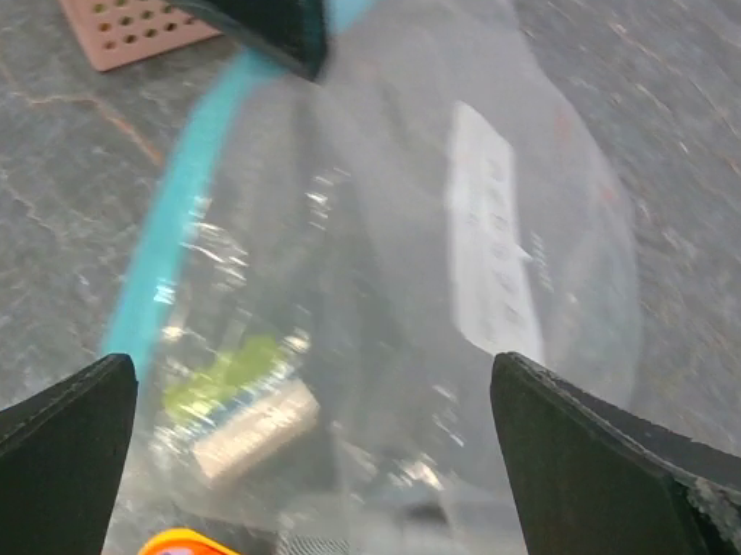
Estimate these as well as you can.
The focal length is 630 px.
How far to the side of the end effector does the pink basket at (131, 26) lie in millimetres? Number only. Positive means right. -128
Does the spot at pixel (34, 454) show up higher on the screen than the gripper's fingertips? no
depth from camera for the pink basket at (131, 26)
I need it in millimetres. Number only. 429
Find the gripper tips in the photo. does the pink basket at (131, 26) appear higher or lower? higher
